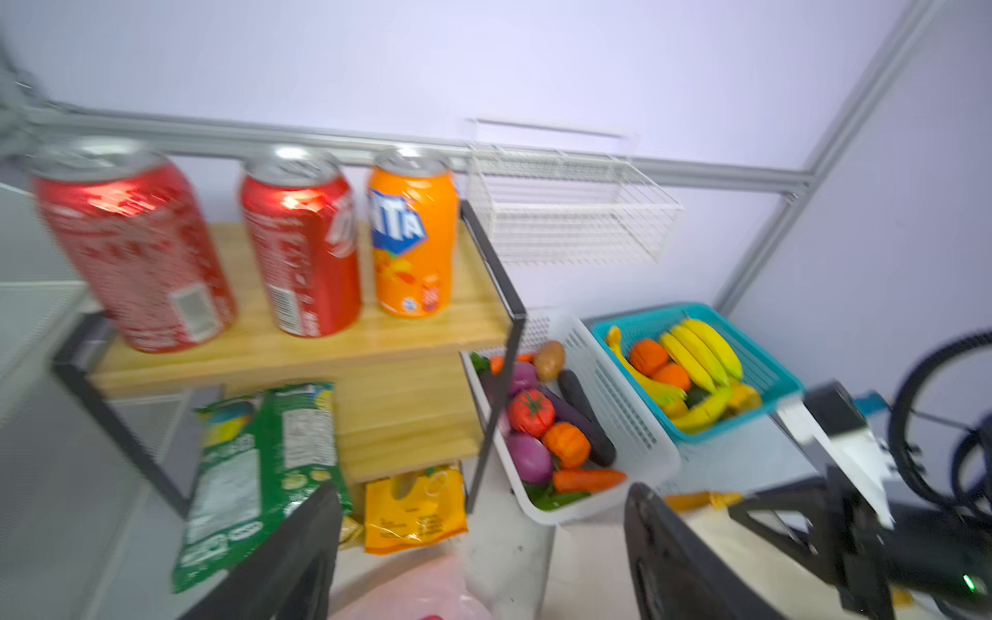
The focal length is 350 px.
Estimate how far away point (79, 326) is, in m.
0.21
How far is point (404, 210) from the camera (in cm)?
22.4
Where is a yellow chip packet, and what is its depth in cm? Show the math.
Position in the image: (418, 520)
Edges: (365, 520), (464, 499)
Size in the image = sqrt((464 - 365)^2 + (520 - 499)^2) = 101 px
Real size ≈ 12.2 cm
Distance from the camera = focal length * real size / size in the image = 350 * 12.2 / 101 = 42.3 cm
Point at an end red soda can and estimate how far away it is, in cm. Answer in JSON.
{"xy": [297, 205], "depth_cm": 19.4}
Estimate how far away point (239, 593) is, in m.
0.06
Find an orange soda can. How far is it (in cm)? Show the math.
Position in the image: (411, 188)
Edges: (371, 236), (455, 228)
Size in the image = sqrt((455 - 371)^2 + (236 - 228)^2) = 84 px
Real size ≈ 5.8 cm
Distance from the camera = focal length * real size / size in the image = 350 * 5.8 / 84 = 24.2 cm
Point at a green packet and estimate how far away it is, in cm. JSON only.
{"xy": [270, 450], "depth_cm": 33.0}
